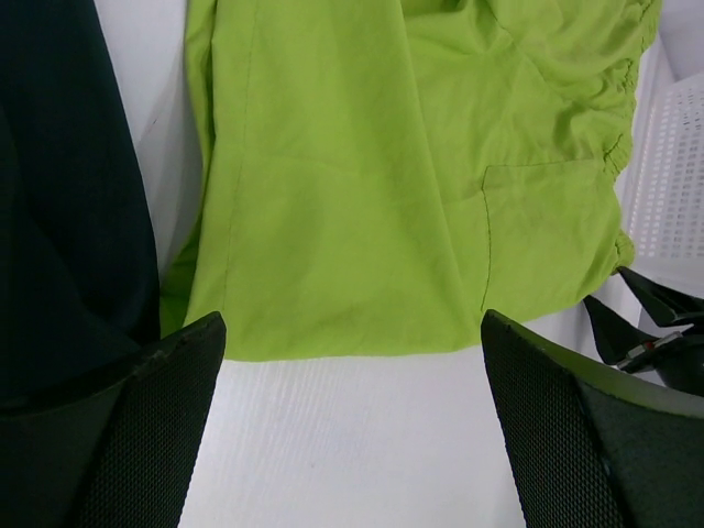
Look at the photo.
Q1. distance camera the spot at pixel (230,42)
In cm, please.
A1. It's 18.4 centimetres away.

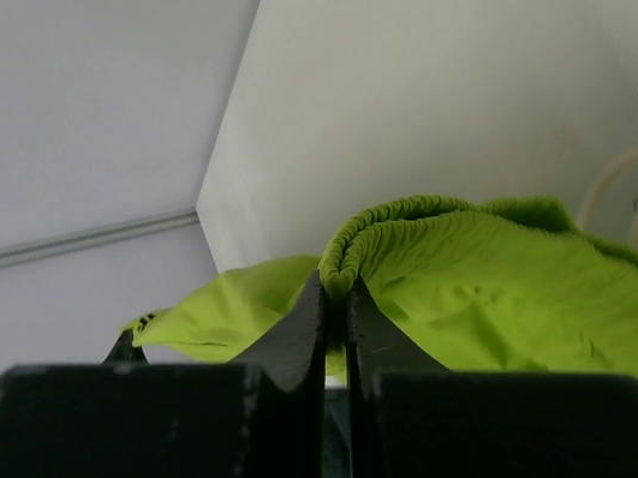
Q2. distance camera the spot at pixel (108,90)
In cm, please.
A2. It's 55.3 centimetres away.

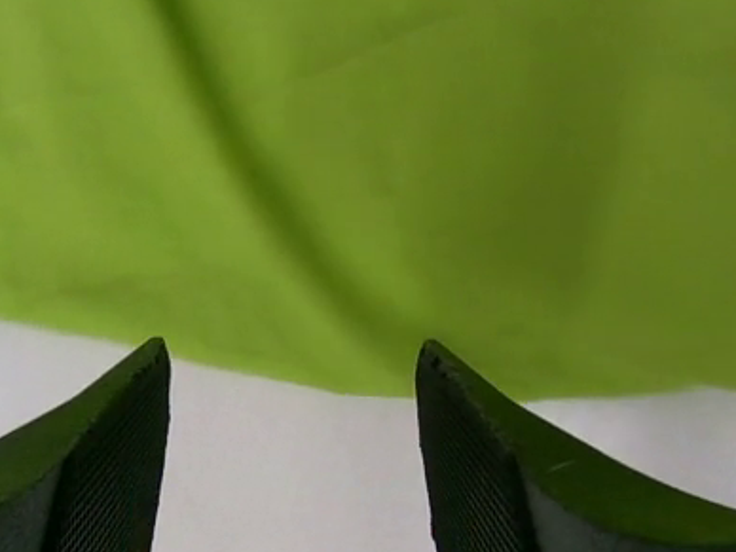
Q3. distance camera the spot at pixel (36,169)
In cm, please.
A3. It's 34.4 centimetres away.

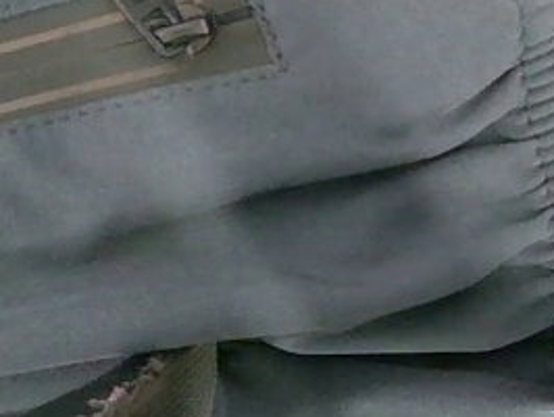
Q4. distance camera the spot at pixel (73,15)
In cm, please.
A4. It's 13.2 centimetres away.

